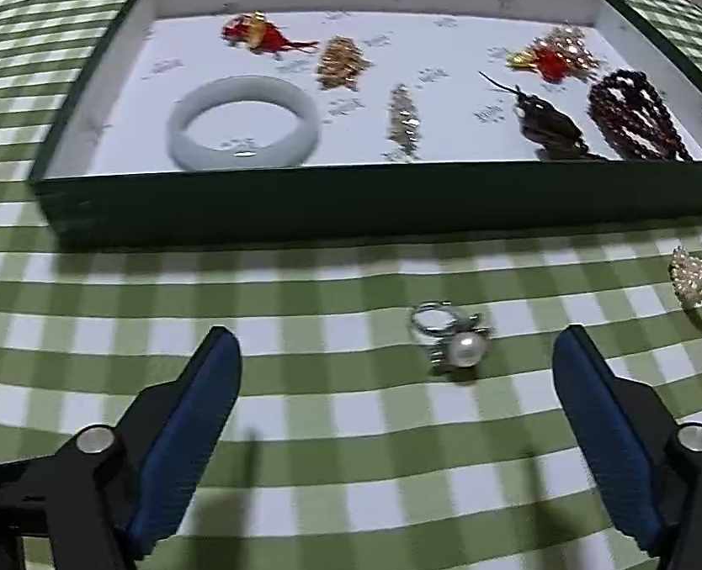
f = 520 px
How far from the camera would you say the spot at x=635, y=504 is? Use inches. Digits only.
2.7
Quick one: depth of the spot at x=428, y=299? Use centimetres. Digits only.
17.6
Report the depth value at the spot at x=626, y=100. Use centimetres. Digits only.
24.8
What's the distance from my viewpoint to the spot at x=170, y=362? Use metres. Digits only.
0.157
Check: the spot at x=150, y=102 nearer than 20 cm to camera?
no
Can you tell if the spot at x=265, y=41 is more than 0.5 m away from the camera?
no
